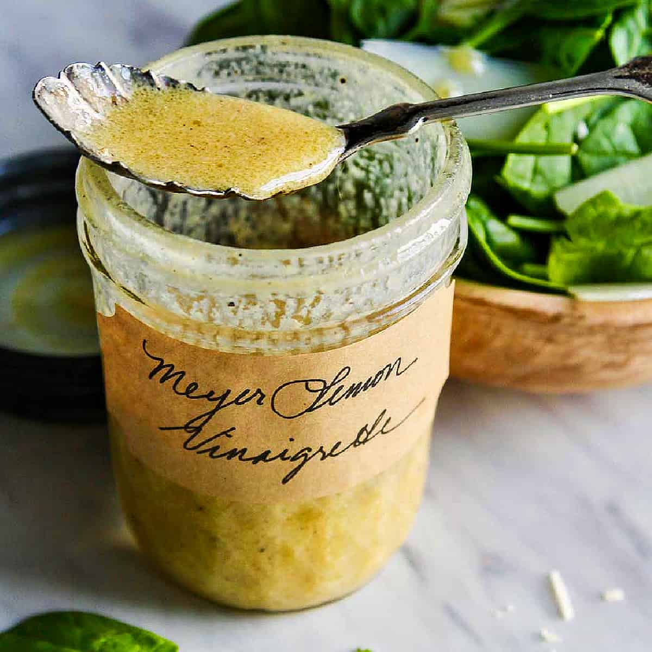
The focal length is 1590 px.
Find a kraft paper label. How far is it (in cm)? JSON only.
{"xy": [275, 407], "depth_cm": 29.7}
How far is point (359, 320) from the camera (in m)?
0.292
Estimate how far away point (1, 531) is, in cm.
35.4
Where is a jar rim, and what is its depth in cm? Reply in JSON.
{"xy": [279, 260], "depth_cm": 27.5}
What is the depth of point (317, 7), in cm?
43.3
